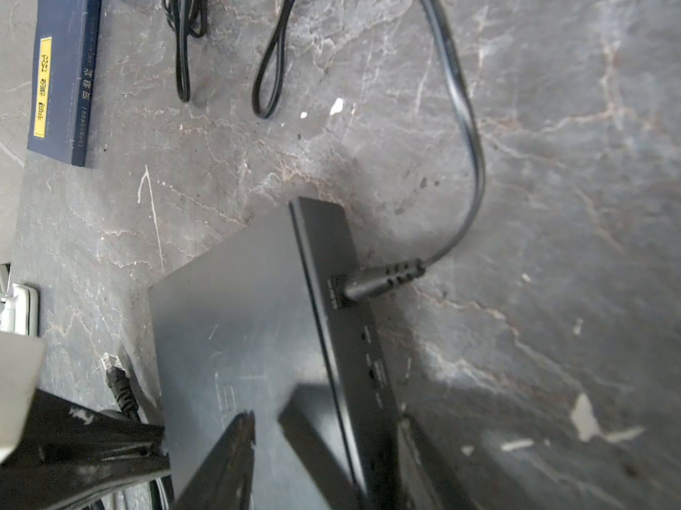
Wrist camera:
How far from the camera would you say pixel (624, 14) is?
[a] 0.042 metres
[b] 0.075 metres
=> b
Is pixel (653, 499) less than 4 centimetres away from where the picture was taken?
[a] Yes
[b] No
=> b
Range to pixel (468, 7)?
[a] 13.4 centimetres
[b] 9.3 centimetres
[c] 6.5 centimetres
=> b
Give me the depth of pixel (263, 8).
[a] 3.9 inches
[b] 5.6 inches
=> b
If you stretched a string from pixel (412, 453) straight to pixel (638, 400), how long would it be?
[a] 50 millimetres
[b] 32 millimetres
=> a
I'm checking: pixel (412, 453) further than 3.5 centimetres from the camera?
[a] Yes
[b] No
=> a
